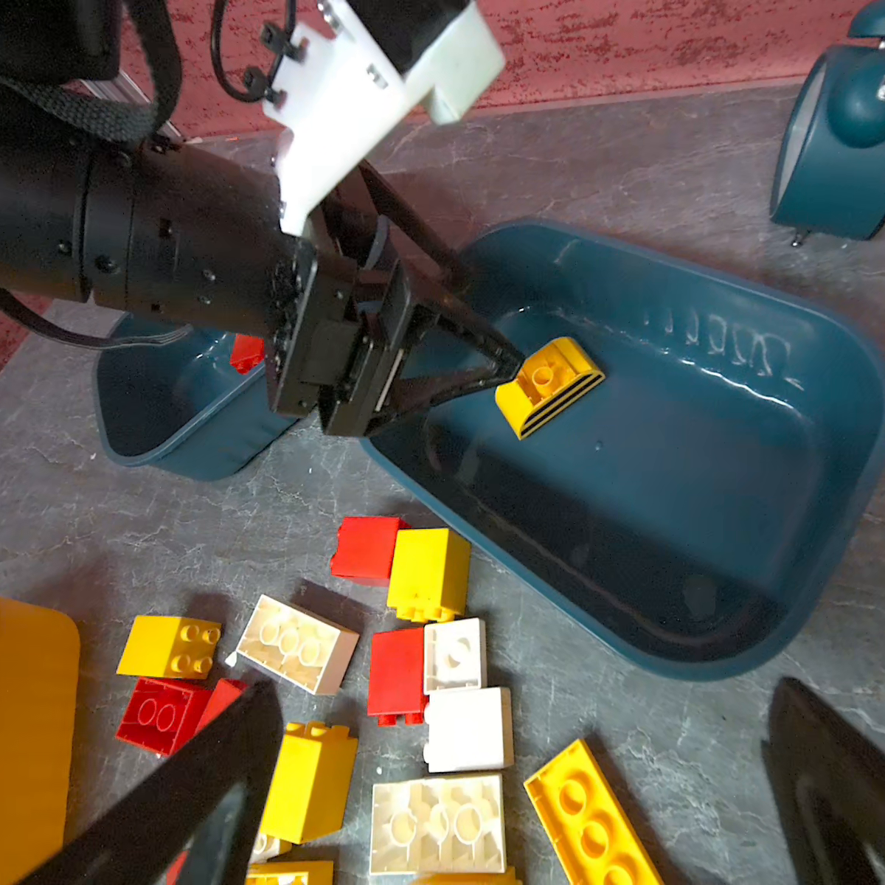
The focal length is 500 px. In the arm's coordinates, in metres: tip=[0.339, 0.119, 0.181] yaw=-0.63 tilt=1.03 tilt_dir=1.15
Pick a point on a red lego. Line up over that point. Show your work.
Red lego: at (369, 532)
Where the gripper would land: (626, 725)
Offset right in the image ≈ -0.131 m
Offset up in the image ≈ 0.093 m
Image right, in the arm's axes = (cos(yaw), sin(yaw)) = (cos(-0.63), sin(-0.63)) = (0.808, -0.589)
Image up, in the arm's axes = (-sin(yaw), cos(yaw)) = (0.589, 0.808)
Move = offset right · image right + offset up · image up = -0.131 · (0.808, -0.589) + 0.093 · (0.589, 0.808) = (-0.051, 0.152) m
New position = tip + move = (0.339, 0.119) + (-0.051, 0.152) = (0.288, 0.271) m
Distance to move = √((-0.051)² + 0.152²) = 0.160 m
Already lined up (within 0.02 m)? 0.160 ≥ 0.02, so no
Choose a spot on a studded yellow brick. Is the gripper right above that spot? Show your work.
Studded yellow brick: at (310, 788)
Where the gripper would land: (626, 725)
Offset right in the image ≈ -0.148 m
Offset up in the image ≈ -0.023 m
Image right, in the arm's axes = (cos(yaw), sin(yaw)) = (cos(-0.63), sin(-0.63)) = (0.808, -0.589)
Image up, in the arm's axes = (-sin(yaw), cos(yaw)) = (0.589, 0.808)
Move = offset right · image right + offset up · image up = -0.148 · (0.808, -0.589) + (-0.023) · (0.589, 0.808) = (-0.133, 0.069) m
New position = tip + move = (0.339, 0.119) + (-0.133, 0.069) = (0.206, 0.188) m
Distance to move = √((-0.133)² + 0.069²) = 0.150 m
Lined up (within 0.02 m)? 0.150 ≥ 0.02, so no
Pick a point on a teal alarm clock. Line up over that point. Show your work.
Teal alarm clock: at (865, 112)
Where the gripper would land: (626, 725)
Offset right in the image ≈ 0.151 m
Offset up in the image ≈ 0.230 m
Image right, in the arm's axes = (cos(yaw), sin(yaw)) = (cos(-0.63), sin(-0.63)) = (0.808, -0.589)
Image up, in the arm's axes = (-sin(yaw), cos(yaw)) = (0.589, 0.808)
Move = offset right · image right + offset up · image up = 0.151 · (0.808, -0.589) + 0.230 · (0.589, 0.808) = (0.257, 0.097) m
New position = tip + move = (0.339, 0.119) + (0.257, 0.097) = (0.596, 0.216) m
Distance to move = √(0.257² + 0.097²) = 0.275 m
Already lined up (within 0.02 m)? 0.275 ≥ 0.02, so no
